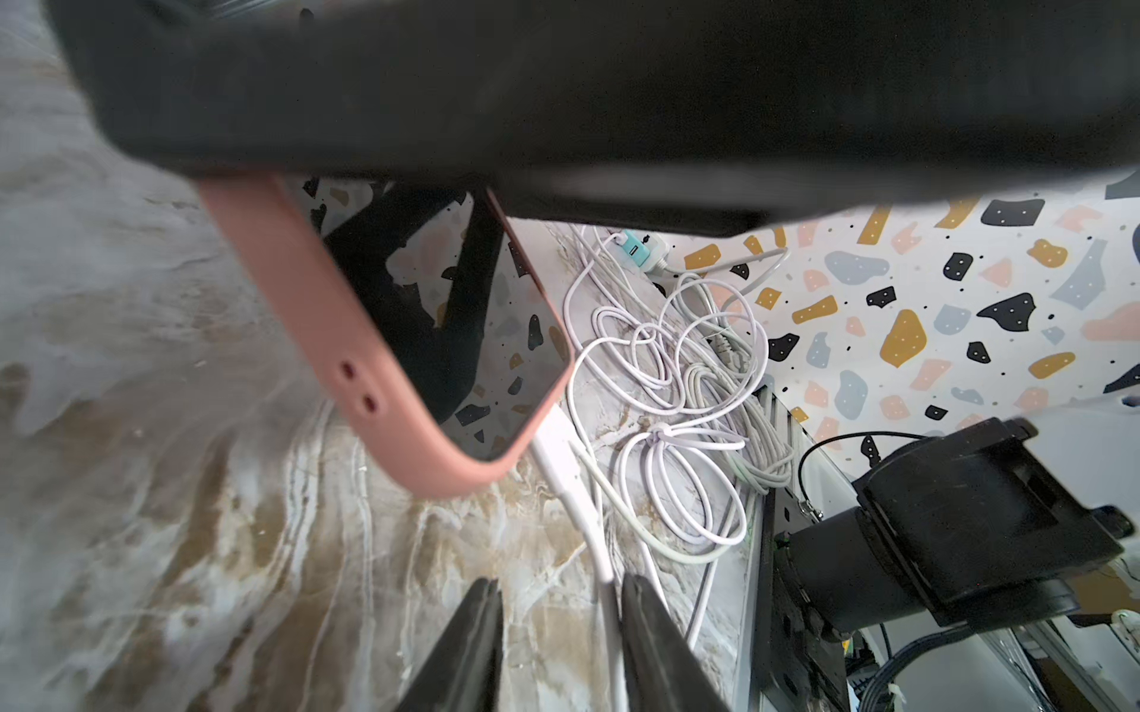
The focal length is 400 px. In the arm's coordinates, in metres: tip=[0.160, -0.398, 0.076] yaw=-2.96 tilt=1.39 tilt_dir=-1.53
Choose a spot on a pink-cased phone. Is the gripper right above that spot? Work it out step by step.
Pink-cased phone: at (287, 260)
Where the gripper would land: (441, 669)
Gap right in the image ≈ -0.073 m
Gap up in the image ≈ 0.001 m
Image right, in the arm's axes = (cos(yaw), sin(yaw)) = (cos(-2.96), sin(-2.96)) = (-0.984, -0.181)
Image up, in the arm's axes = (-sin(yaw), cos(yaw)) = (0.181, -0.984)
Move = gap right * image right + gap up * image up = -0.073 * (-0.984, -0.181) + 0.001 * (0.181, -0.984) = (0.072, 0.012) m
New position = tip + move = (0.160, -0.398) + (0.072, 0.012) = (0.232, -0.386) m
Length of the move = sqrt(0.072^2 + 0.012^2) = 0.073 m
Lined up (within 0.02 m)? 0.073 >= 0.02, so no
